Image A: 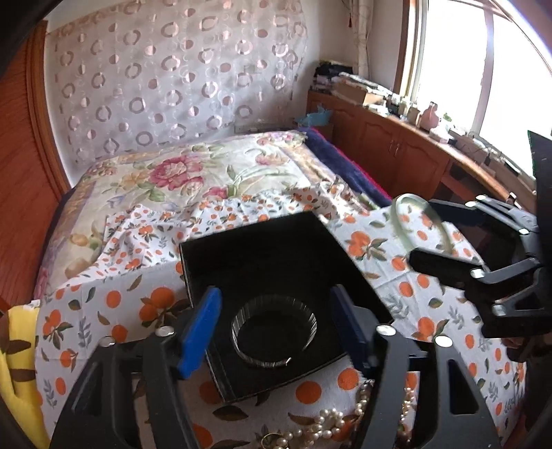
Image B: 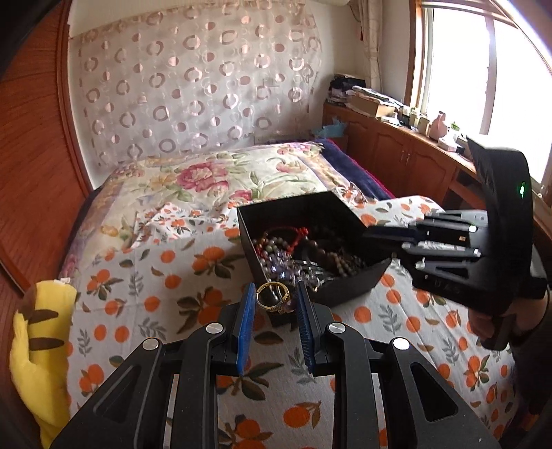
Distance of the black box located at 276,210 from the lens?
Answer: The black box located at 276,210 lies at roughly 25.6 cm from the camera.
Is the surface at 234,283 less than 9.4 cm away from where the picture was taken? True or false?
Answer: False
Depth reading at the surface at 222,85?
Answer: In camera coordinates, the surface at 222,85 has a depth of 147.9 cm.
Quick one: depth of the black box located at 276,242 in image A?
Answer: The picture puts the black box located at 276,242 in image A at a depth of 19.9 cm.
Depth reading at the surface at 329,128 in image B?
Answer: Relative to the camera, the surface at 329,128 in image B sits at a depth of 163.2 cm.
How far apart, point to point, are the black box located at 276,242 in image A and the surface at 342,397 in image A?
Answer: The 3D distance between the black box located at 276,242 in image A and the surface at 342,397 in image A comes to 15.4 cm.
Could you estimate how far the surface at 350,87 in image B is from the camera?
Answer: Relative to the camera, the surface at 350,87 in image B sits at a depth of 155.9 cm.
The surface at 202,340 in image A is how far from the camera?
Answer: Seen from the camera, the surface at 202,340 in image A lies at a depth of 8.0 cm.
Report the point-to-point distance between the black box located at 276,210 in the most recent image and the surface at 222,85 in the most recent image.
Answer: Measured point to point, the black box located at 276,210 in the most recent image and the surface at 222,85 in the most recent image are 182.6 cm apart.
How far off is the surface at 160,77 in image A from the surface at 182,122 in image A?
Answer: The distance from the surface at 182,122 in image A to the surface at 160,77 in image A is 47.7 cm.
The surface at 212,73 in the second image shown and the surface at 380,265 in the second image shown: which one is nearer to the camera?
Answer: Between the surface at 212,73 in the second image shown and the surface at 380,265 in the second image shown, the one more in the foreground is the surface at 380,265 in the second image shown.
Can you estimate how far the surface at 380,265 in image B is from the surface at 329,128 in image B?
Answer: The straight-line distance between the surface at 329,128 in image B and the surface at 380,265 in image B is 177.0 cm.
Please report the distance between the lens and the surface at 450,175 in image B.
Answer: The distance from the camera to the surface at 450,175 in image B is 92.1 cm.
